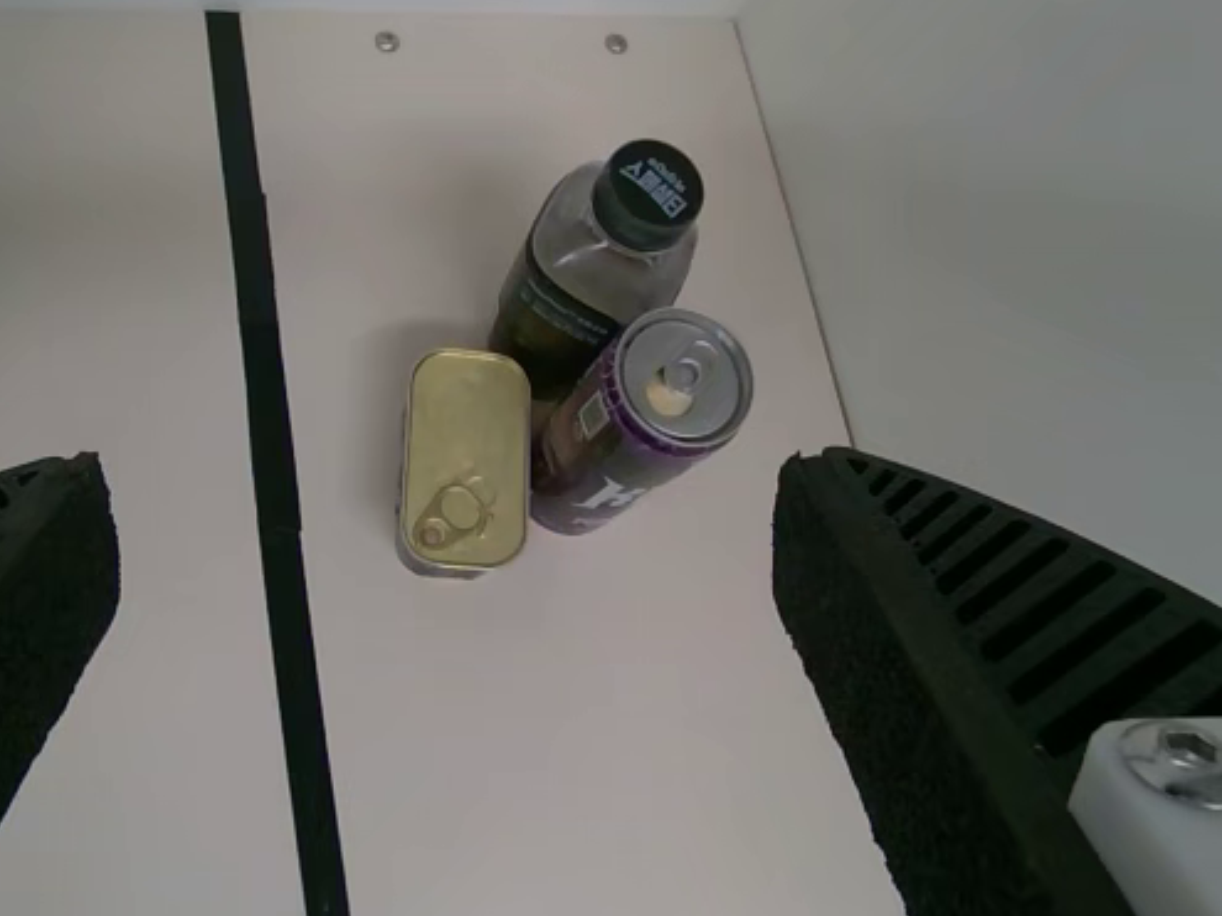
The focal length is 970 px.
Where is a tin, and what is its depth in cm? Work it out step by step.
Location: (467, 445)
Edges: (460, 574), (471, 352)
Span in the image = sqrt((471 - 460)**2 + (574 - 352)**2) = 222 px
Real span ~ 10.2 cm
Distance from the camera = focal length * real span / span in the image = 970 * 10.2 / 222 = 44.6 cm
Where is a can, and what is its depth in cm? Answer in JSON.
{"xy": [613, 445], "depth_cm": 36.4}
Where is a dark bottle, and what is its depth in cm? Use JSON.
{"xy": [576, 297], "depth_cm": 39.5}
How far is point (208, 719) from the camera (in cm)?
41.9
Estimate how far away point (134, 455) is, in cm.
44.7
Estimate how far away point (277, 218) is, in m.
0.502
